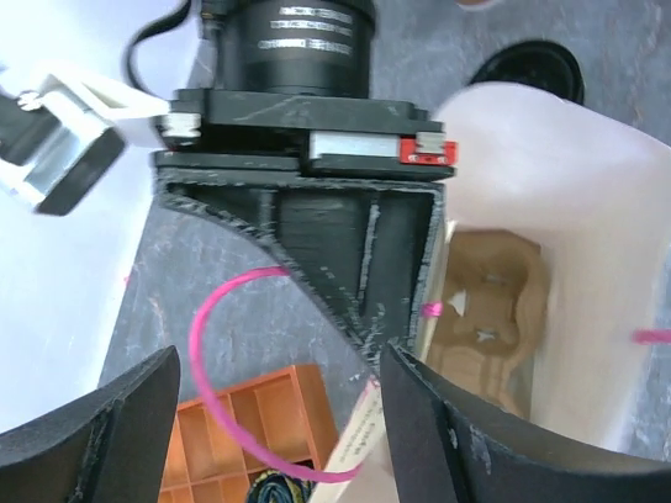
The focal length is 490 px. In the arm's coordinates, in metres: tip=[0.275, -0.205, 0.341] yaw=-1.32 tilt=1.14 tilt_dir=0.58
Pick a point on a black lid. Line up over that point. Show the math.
Black lid: at (540, 64)
Where the gripper would land: (489, 366)
Offset right in the image ≈ 0.053 m
Offset up in the image ≈ 0.240 m
Image right, in the arm's axes = (cos(yaw), sin(yaw)) = (cos(-1.32), sin(-1.32)) = (0.248, -0.969)
Image up, in the arm's axes = (-sin(yaw), cos(yaw)) = (0.969, 0.248)
Move = offset right * image right + offset up * image up = 0.053 * (0.248, -0.969) + 0.240 * (0.969, 0.248) = (0.246, 0.008) m
Target = tip + move = (0.275, -0.205) + (0.246, 0.008) = (0.521, -0.197) m
Distance to move = sqrt(0.246^2 + 0.008^2) = 0.246 m
Lined up to begin with (within 0.02 m)? 0.246 >= 0.02, so no
